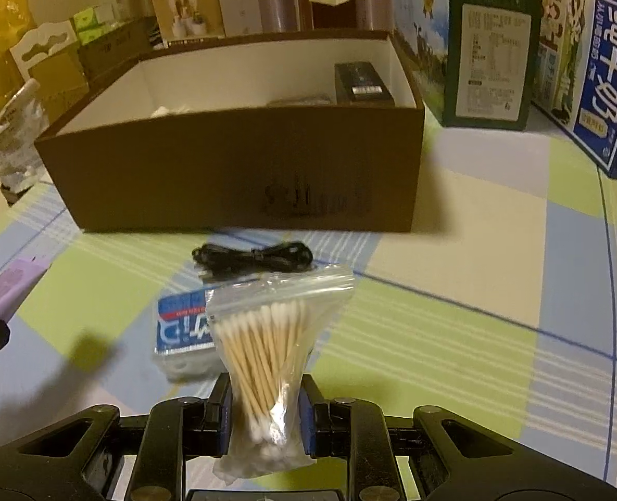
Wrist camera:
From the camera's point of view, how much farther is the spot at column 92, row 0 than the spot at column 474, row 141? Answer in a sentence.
The spot at column 92, row 0 is more remote from the camera than the spot at column 474, row 141 by 0.827 m.
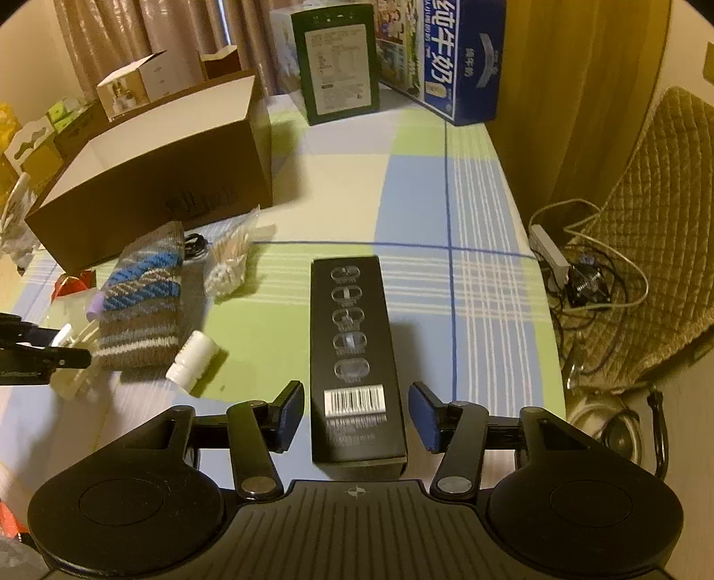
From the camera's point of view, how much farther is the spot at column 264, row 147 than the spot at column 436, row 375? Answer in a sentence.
The spot at column 264, row 147 is more remote from the camera than the spot at column 436, row 375 by 0.117 m.
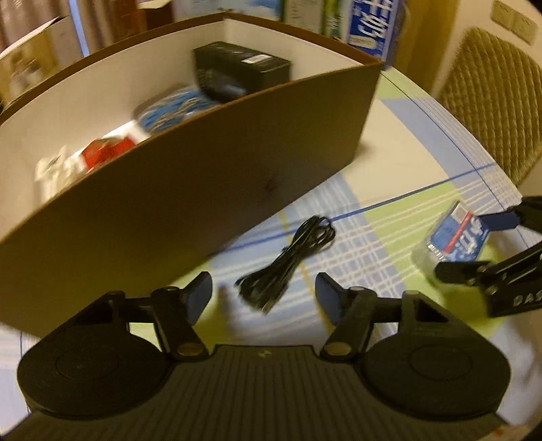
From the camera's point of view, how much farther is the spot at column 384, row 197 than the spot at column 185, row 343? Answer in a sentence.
The spot at column 384, row 197 is more remote from the camera than the spot at column 185, row 343 by 0.172 m.
